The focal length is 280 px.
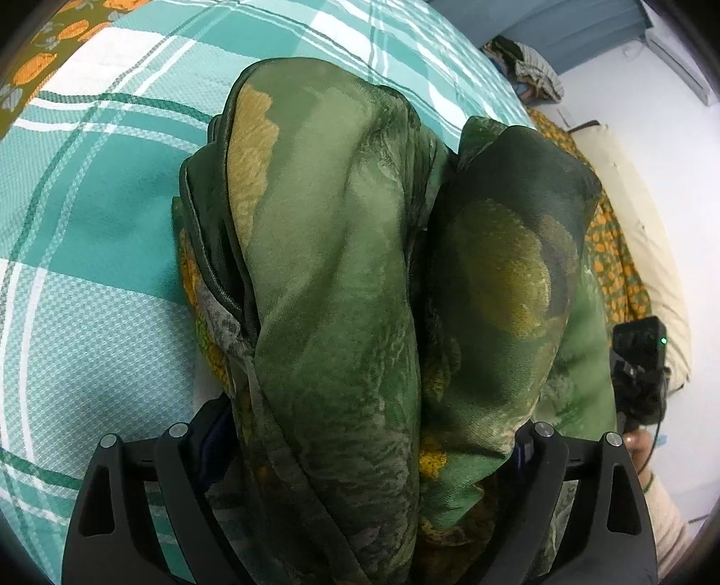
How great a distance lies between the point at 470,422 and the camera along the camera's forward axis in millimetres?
67

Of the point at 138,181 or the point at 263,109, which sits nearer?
the point at 263,109

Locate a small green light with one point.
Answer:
(663, 341)

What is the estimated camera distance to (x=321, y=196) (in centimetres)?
5.8

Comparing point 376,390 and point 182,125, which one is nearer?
point 376,390

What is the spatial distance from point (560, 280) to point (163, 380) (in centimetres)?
14.1

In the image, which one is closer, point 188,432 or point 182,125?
point 188,432

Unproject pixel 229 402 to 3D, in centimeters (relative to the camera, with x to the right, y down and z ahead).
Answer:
(-4.6, 3.7, 8.8)

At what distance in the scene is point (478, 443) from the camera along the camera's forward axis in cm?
6.5

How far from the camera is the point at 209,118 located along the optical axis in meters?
0.102

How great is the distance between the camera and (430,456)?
0.072 meters

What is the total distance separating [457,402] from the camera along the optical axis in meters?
0.071

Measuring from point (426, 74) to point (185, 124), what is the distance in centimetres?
33.8

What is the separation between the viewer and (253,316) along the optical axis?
0.216 feet

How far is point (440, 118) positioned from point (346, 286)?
0.950 feet

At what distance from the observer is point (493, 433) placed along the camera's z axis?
6.5cm

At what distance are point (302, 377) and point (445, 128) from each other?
0.303m

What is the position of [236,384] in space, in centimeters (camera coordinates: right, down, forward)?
(-3.7, 2.6, 7.6)
